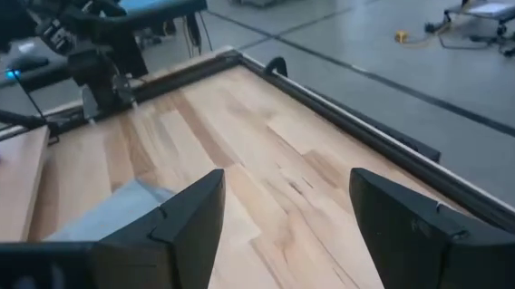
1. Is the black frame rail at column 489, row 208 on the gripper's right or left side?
Going by the photo, right.
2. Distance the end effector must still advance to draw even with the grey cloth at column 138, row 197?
29.9 cm.
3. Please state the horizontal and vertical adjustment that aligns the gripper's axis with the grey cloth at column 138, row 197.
In the gripper frame, pointing the fingers straight at the grey cloth at column 138, row 197 calls for a shift of 20.3 cm to the left and 21.1 cm down.
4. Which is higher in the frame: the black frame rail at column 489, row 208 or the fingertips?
The fingertips are higher in the frame.
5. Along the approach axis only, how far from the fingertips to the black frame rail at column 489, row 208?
19.8 cm forward.
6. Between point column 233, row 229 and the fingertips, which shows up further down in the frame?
In the frame, point column 233, row 229 appears further down.
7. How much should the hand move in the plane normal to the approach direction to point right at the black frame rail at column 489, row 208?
Shift 26.5 cm to the right and 15.8 cm down.
